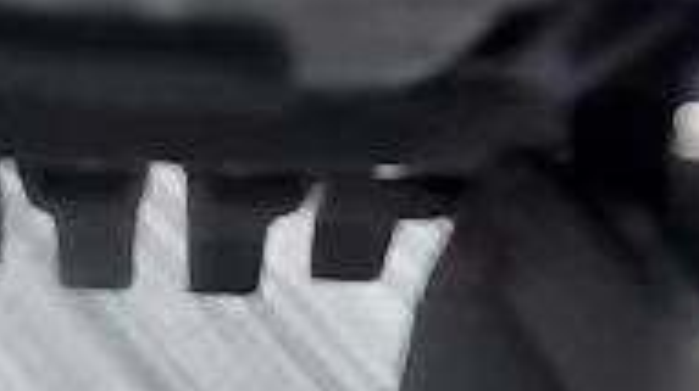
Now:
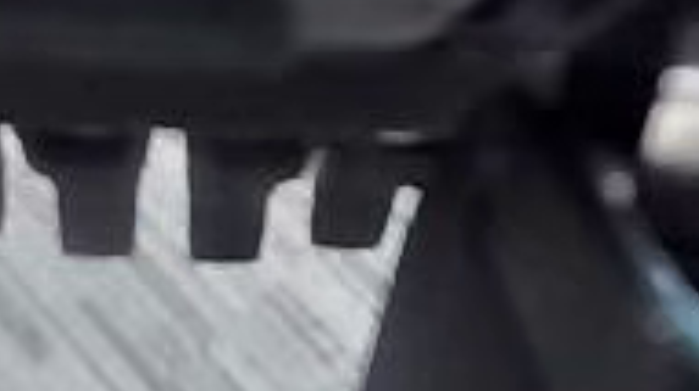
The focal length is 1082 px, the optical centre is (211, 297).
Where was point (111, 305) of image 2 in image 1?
out of view
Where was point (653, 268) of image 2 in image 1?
on the gripper
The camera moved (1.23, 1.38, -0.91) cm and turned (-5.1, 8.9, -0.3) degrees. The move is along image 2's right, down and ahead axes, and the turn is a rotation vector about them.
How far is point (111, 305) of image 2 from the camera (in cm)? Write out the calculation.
In image 1: out of view, so can't triangulate
Estimated depth: about 56.5 cm
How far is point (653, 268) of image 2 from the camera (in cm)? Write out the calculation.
In image 1: it moves with the camera, so can't triangulate
Estimated depth: about 4.6 cm
